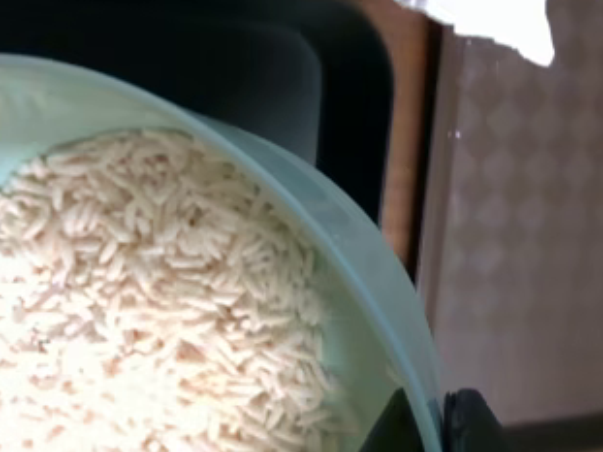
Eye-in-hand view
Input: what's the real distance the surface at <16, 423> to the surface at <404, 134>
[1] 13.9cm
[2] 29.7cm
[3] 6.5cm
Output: 1
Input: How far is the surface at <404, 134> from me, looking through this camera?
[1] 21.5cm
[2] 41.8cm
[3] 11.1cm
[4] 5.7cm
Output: 1
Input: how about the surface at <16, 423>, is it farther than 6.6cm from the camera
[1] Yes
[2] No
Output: 1
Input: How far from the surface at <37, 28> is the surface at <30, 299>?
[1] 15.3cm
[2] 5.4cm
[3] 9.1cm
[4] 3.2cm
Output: 3
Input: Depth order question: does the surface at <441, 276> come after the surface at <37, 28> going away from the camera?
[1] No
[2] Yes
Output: 2
